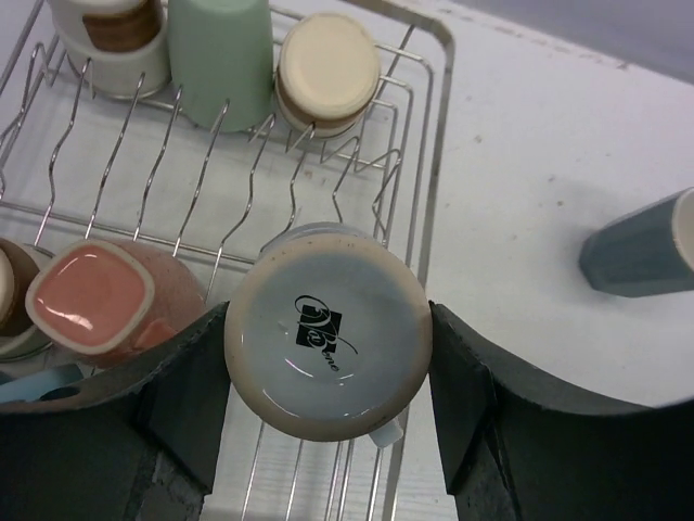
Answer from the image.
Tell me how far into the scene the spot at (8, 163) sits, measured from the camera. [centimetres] 31.7 centimetres
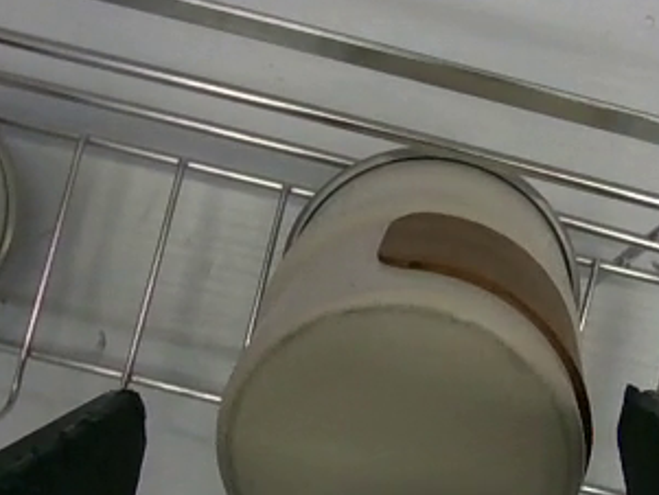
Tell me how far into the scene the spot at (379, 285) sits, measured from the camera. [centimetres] 13.9 centimetres
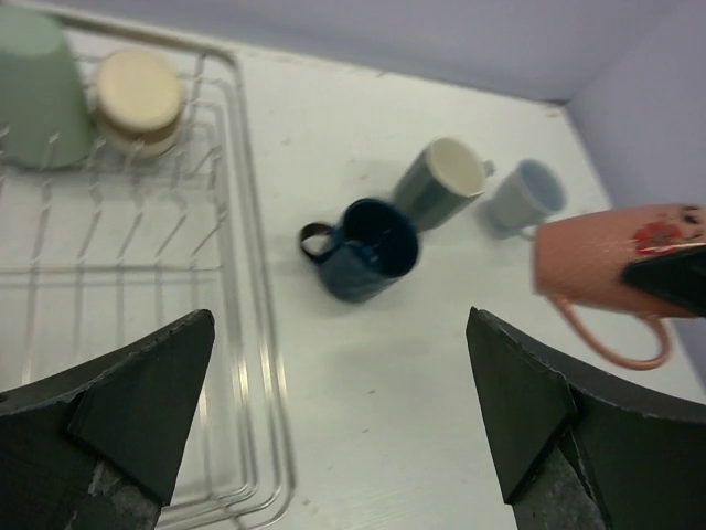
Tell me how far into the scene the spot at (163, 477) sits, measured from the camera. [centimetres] 11.5 centimetres
